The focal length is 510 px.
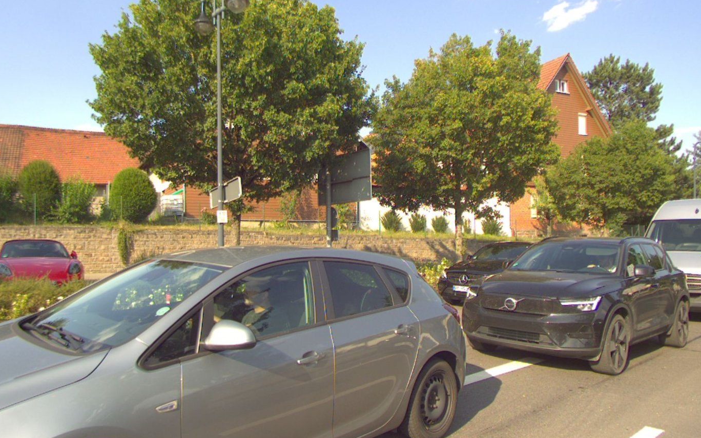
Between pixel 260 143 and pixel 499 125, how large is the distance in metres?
9.45

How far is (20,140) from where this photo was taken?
36750mm

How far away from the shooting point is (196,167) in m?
13.0

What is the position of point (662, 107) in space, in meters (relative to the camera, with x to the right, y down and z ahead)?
(23.26, -7.98, 41.90)

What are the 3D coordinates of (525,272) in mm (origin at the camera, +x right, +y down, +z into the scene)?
(2254, 680, 6941)

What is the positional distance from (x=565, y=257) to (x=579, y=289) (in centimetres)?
253

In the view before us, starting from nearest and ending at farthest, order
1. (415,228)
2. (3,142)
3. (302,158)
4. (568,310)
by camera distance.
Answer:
(568,310) → (302,158) → (415,228) → (3,142)

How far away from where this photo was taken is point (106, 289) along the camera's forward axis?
3385mm

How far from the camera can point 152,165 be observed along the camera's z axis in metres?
14.8

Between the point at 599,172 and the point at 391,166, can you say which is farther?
the point at 599,172

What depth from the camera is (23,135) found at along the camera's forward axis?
37.6 m

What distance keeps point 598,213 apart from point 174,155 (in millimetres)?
19925

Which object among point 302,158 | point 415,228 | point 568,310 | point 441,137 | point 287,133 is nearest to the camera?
point 568,310

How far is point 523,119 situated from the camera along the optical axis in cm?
1728

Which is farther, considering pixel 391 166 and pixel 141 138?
pixel 391 166

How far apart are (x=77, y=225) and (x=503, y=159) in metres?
16.4

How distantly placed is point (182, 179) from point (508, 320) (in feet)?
32.0

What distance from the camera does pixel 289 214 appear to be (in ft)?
88.2

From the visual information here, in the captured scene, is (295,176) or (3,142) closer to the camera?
(295,176)

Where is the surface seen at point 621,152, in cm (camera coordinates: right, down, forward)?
(1230, -287, 2518)

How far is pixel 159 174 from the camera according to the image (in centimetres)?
1318

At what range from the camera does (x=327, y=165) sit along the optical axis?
14.0m

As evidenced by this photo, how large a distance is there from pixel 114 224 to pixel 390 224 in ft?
51.0
